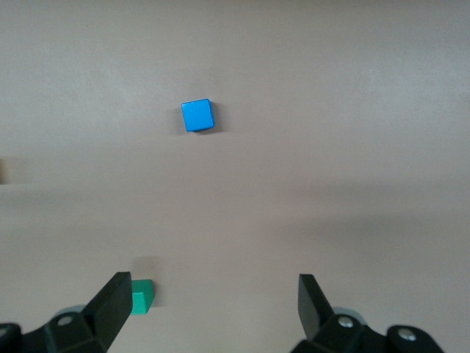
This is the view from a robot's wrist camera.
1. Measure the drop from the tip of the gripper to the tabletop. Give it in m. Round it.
0.40
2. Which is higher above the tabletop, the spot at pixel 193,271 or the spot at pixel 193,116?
spot at pixel 193,116
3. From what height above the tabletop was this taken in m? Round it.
0.55
